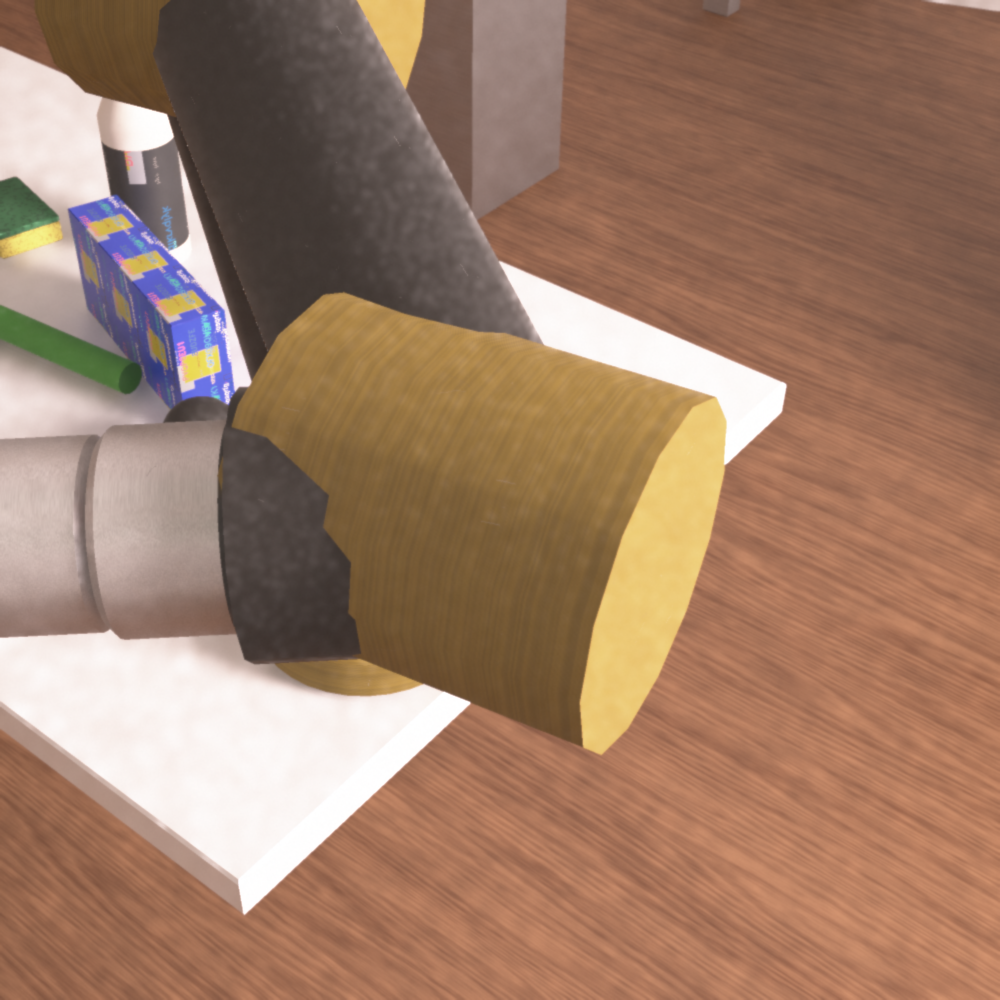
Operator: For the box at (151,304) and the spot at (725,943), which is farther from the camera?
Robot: The spot at (725,943).
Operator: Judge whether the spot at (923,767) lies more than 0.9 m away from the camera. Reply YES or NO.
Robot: YES.
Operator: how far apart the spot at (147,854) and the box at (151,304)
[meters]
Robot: ~0.88 m.
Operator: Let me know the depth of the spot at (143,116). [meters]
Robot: ~1.16 m.
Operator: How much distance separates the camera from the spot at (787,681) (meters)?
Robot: ~1.92 m.
